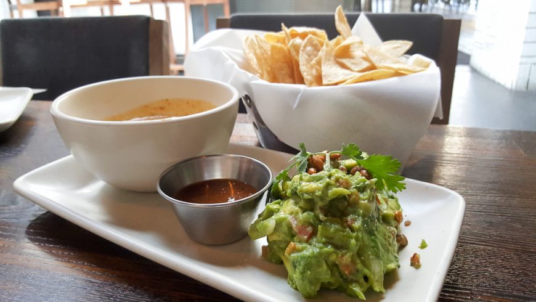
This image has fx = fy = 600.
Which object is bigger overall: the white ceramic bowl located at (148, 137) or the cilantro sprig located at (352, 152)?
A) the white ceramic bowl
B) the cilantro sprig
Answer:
A
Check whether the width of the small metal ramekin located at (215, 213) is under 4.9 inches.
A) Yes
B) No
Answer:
A
